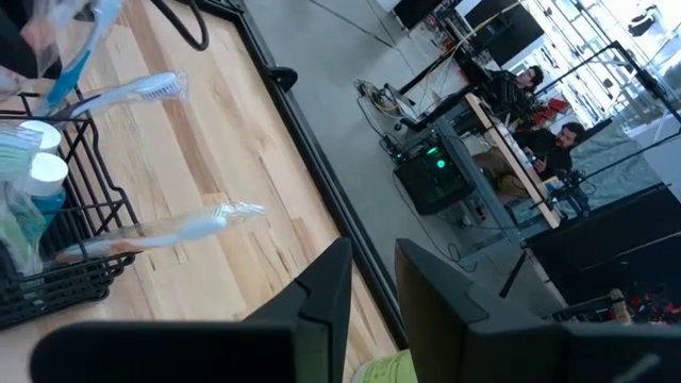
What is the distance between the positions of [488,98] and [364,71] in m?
1.501

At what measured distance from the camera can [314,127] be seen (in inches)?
102.17

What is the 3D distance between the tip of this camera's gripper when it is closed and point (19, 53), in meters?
0.211

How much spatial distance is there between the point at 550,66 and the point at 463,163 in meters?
1.636

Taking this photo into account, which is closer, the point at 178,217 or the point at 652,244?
the point at 178,217

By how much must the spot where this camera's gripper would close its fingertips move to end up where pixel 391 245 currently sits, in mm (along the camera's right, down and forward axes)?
(361, 363, 2408)

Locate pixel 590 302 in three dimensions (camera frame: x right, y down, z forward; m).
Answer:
(2.161, 0.949, 2.954)

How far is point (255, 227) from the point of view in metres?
0.463

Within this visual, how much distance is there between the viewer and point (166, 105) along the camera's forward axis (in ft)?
1.502

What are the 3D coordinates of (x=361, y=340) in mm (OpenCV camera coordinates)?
(31, 213, 496)

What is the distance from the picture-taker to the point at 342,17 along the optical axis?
4.363m

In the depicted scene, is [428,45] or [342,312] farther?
[428,45]

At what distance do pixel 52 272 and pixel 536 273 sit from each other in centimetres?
472.3

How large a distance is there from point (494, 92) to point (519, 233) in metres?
1.258

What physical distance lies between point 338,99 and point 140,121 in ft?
9.365

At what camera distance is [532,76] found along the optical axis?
11.648 feet

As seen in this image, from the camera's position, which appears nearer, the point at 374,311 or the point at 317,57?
the point at 374,311

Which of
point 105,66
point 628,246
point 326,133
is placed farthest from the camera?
point 628,246

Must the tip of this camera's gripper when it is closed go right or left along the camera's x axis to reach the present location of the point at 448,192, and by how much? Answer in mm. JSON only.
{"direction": "right", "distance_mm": 922}

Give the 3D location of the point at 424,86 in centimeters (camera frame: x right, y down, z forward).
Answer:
(91.7, -116.0, 376.3)

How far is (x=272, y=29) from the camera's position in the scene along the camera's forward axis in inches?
114.27

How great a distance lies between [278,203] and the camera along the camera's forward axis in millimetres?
518

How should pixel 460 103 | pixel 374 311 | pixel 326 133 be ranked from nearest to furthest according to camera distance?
pixel 374 311 → pixel 326 133 → pixel 460 103

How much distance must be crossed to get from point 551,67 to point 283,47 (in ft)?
8.918

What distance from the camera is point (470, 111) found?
10.131 ft

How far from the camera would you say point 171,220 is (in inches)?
8.44

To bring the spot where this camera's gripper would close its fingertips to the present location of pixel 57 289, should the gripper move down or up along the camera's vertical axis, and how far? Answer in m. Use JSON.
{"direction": "down", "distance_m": 0.055}
